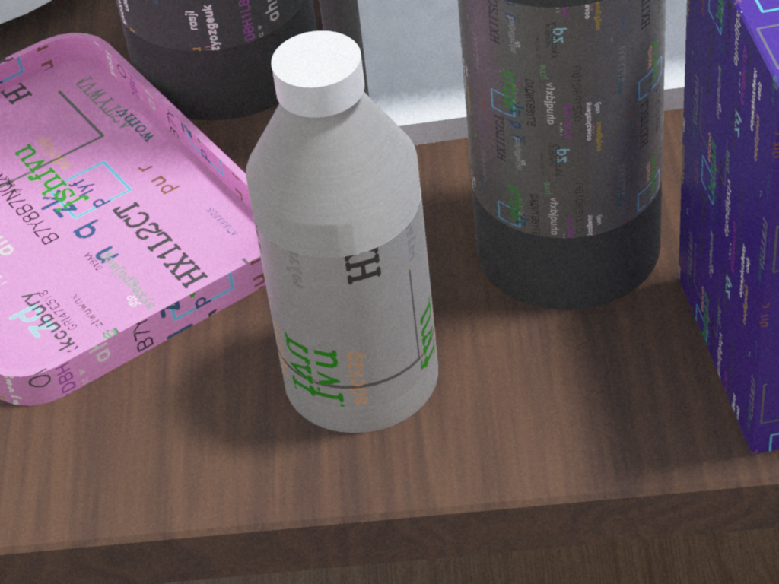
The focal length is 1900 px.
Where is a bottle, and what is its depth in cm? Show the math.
Position in the image: (342, 243)
Edge pixels: (259, 246), (423, 217)
Size in pixels = √((423 - 259)² + (246 - 217)²) = 167 px
Real size ≈ 5.9 cm
Depth = focal length · real size / size in pixels = 1900 · 5.9 / 167 = 67.1 cm
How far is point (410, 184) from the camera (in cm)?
65.9
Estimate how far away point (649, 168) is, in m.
0.728
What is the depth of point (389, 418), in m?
0.722
